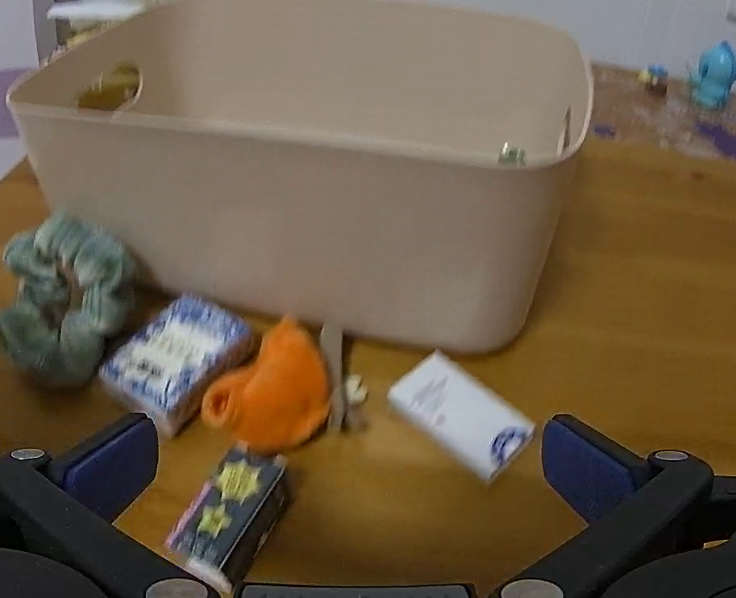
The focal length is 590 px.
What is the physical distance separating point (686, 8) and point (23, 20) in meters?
0.78

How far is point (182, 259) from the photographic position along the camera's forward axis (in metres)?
0.30

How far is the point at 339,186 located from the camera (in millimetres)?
231

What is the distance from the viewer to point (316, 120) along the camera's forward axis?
1.435ft

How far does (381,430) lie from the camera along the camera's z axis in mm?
269

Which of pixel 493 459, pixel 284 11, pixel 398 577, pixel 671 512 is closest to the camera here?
pixel 671 512

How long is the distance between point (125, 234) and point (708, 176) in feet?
1.46

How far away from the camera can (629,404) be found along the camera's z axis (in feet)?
0.91

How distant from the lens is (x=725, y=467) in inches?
9.71

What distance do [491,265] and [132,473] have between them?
0.566 ft

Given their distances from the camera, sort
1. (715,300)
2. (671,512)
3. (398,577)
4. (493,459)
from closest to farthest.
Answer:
(671,512), (398,577), (493,459), (715,300)

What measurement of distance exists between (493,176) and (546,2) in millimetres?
489

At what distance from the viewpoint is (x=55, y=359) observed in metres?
0.27

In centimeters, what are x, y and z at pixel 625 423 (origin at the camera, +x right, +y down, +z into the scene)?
(12.5, 6.1, 26.9)

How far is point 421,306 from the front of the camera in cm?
27.1

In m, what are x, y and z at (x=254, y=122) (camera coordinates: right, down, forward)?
(-0.089, -0.138, 0.452)

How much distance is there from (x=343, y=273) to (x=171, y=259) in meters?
0.10

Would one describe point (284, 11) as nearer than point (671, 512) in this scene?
No

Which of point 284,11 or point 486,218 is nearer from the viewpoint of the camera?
point 486,218

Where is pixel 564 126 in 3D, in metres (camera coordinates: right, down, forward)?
(0.114, -0.099, 0.327)

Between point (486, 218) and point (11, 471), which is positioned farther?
point (486, 218)

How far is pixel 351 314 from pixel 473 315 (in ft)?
0.19

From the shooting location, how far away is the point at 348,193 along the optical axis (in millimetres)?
232
